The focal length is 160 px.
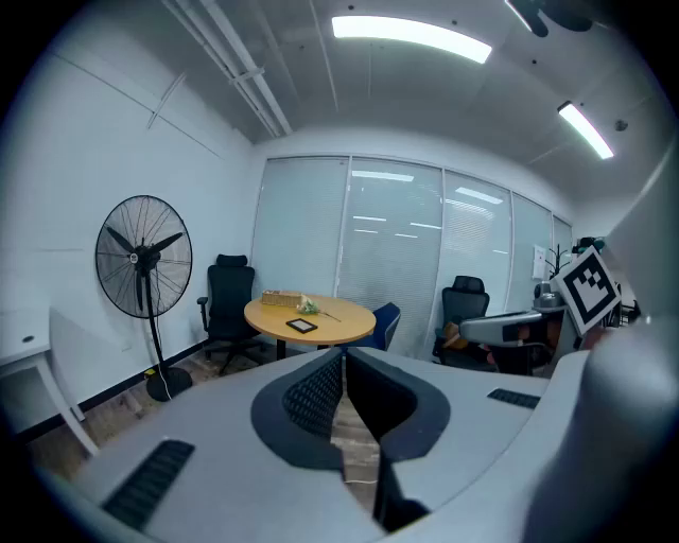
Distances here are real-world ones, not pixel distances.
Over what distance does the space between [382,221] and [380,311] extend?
921 millimetres

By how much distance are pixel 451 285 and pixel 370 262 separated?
3.114ft

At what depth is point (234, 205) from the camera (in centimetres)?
163.7

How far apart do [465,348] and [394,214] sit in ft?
4.885

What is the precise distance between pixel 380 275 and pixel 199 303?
166.5 centimetres

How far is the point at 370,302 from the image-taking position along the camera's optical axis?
166.1 centimetres

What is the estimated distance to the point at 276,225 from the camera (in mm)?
1729

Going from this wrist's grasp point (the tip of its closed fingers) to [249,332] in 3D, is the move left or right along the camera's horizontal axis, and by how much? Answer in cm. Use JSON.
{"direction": "left", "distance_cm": 81.0}

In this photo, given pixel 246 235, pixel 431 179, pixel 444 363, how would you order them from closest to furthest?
pixel 444 363, pixel 431 179, pixel 246 235

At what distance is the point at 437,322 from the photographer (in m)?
1.590

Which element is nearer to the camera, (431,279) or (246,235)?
(431,279)

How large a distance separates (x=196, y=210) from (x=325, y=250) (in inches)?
53.48

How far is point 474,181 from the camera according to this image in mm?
1465

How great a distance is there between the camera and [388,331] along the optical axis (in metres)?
1.133

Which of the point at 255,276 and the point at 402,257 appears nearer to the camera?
the point at 402,257

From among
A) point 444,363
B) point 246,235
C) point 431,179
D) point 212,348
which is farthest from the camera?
point 246,235

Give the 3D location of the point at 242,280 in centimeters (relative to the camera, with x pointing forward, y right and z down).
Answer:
(161.4, -108.7, 11.2)

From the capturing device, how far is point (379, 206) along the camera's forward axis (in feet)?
5.273

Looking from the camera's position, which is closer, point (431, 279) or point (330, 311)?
point (330, 311)

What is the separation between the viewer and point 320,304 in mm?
1352

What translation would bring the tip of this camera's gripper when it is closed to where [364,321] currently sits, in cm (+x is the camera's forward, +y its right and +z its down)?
(95.0, 15.6, 30.0)

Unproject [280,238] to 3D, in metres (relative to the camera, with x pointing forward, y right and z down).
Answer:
(1.730, -0.677, -0.367)

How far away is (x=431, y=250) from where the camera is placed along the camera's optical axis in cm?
157.2

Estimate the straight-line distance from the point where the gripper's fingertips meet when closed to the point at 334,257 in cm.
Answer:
158.7

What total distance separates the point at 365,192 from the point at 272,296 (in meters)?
1.385

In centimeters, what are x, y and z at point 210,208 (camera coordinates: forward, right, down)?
(131.6, -133.0, -63.7)

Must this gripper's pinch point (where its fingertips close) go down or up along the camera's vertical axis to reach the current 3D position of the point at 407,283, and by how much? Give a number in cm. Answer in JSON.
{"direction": "down", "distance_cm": 8.7}
